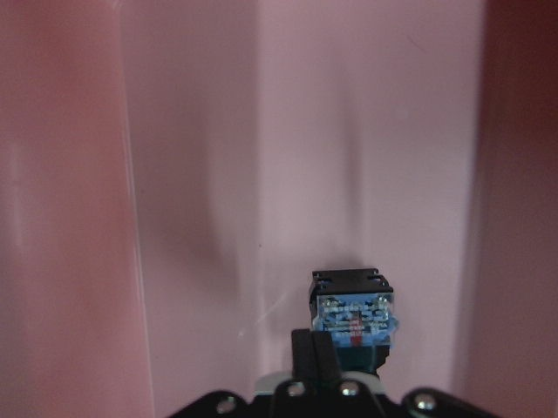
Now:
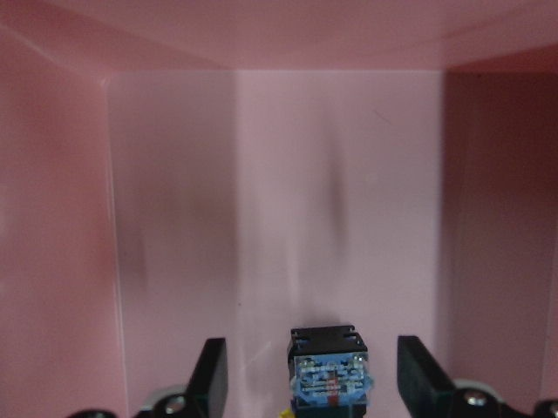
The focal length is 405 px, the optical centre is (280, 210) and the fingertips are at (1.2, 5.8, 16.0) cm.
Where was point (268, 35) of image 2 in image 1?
out of view
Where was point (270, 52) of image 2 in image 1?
out of view
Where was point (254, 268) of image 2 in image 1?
[275, 210]
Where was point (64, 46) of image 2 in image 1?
out of view
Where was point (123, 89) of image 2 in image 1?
[136, 11]
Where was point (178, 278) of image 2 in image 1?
[197, 218]
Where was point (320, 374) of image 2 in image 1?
[343, 314]
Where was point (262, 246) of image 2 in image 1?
[285, 187]
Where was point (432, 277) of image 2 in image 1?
[463, 220]
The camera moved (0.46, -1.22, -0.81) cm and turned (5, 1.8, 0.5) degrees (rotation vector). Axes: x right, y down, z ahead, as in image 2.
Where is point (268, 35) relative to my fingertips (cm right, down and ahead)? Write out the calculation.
Match in image 1: out of view, so can't triangulate
Depth by eye ≈ 14.3 cm
Right of the camera = (x - centre x) * depth / focal length = (268 - 280) * 14.3 / 405 = -0.4 cm
Down from the camera = (y - centre y) * depth / focal length = (35 - 210) * 14.3 / 405 = -6.2 cm
Offset = (right, down, depth) - fingertips = (-0.4, -6.2, 14.3) - (1.2, 5.8, 16.0) = (-1.6, -12.0, -1.7) cm
Would the fingertips close on that exact spot? no
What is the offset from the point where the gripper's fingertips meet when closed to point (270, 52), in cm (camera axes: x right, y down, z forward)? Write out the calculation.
Match in image 1: out of view, so can't triangulate
Depth by eye ≈ 16.0 cm
Right of the camera = (x - centre x) * depth / focal length = (270 - 280) * 16.0 / 405 = -0.4 cm
Down from the camera = (y - centre y) * depth / focal length = (52 - 210) * 16.0 / 405 = -6.2 cm
Offset = (right, down, depth) - fingertips = (-0.4, -6.2, 16.0) - (1.2, 5.8, 16.0) = (-1.6, -12.0, 0.0) cm
Would the fingertips close on that exact spot? no
